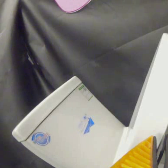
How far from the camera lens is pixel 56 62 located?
0.778 meters

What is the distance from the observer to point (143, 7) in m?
0.456

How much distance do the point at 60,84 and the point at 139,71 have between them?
0.430 metres

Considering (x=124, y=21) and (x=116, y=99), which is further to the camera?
(x=116, y=99)

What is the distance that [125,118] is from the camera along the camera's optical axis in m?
0.759

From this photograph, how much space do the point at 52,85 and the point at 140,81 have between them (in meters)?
0.479

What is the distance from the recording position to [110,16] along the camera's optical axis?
54.9 centimetres

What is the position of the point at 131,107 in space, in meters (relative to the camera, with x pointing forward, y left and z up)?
(0.706, -0.244, -0.144)

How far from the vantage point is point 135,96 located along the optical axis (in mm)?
661

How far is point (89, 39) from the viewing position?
2.125 ft

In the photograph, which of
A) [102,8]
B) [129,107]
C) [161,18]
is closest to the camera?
[161,18]

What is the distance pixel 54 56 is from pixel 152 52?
513 mm

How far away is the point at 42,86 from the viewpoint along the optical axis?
2.502 ft

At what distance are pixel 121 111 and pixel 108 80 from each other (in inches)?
8.44

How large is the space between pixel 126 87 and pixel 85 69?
0.768ft

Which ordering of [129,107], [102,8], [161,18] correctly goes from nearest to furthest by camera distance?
[161,18]
[102,8]
[129,107]

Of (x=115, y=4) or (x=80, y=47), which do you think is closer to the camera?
(x=115, y=4)

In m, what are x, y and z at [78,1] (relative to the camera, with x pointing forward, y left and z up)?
(0.607, 0.085, 0.443)

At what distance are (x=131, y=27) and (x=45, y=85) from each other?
544 millimetres

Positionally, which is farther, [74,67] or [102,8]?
[74,67]

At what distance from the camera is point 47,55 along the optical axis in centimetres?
78.2

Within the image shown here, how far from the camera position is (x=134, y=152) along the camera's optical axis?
0.101 meters

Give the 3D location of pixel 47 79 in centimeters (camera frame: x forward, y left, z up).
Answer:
(79.7, 21.2, 2.9)
